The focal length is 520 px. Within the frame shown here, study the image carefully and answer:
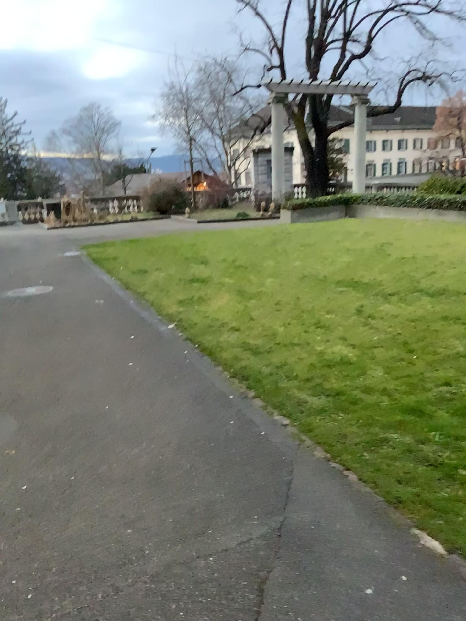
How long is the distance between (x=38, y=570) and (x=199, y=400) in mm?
1728

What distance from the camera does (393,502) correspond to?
2371mm

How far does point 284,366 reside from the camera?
4.12 meters

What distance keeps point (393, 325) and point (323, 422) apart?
6.33ft

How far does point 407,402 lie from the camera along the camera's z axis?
333cm

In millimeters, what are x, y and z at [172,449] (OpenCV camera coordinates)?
(-344, 838, 2980)

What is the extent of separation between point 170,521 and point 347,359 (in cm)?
220

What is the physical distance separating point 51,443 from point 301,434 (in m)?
1.50

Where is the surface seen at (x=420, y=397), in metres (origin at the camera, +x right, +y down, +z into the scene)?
(1.23, 0.62, 3.38)

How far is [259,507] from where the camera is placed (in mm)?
2400

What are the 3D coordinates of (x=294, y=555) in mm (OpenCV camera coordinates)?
(247, 1007, 2064)

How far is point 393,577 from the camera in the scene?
1.94 meters

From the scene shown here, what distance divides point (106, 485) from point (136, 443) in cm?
43

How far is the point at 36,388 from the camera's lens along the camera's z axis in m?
4.03

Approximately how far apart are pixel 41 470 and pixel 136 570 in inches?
40.4

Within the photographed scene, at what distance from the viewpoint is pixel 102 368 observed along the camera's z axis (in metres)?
4.38

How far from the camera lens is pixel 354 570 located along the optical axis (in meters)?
1.98

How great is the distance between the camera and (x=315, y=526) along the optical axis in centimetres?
223
